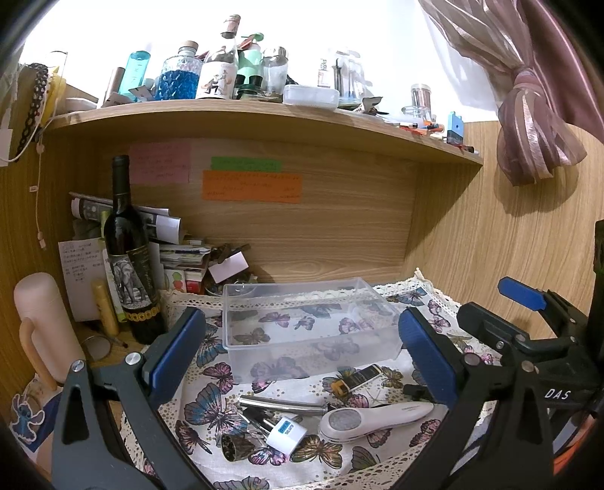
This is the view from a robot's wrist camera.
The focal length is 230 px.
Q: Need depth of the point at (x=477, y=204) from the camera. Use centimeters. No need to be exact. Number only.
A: 37
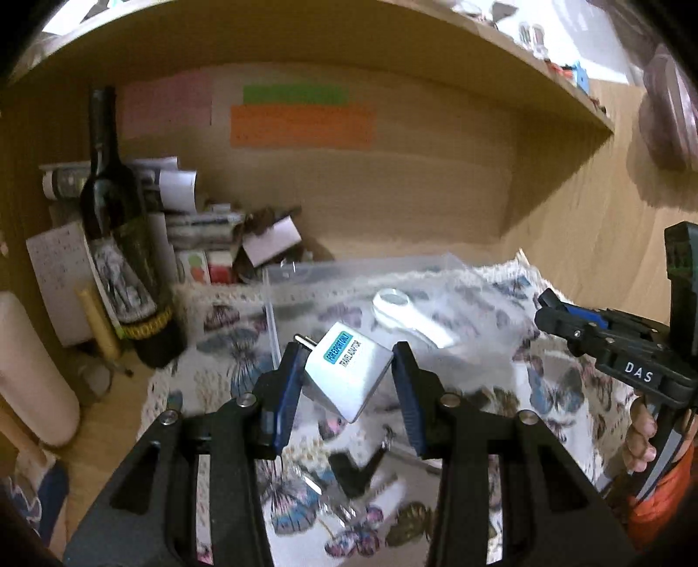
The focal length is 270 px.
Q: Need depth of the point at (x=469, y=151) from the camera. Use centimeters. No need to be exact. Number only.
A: 40
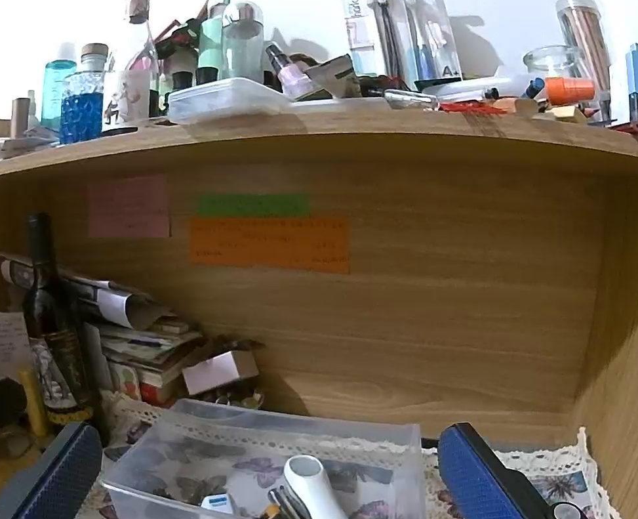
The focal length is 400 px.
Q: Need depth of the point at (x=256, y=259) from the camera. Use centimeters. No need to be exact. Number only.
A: 50
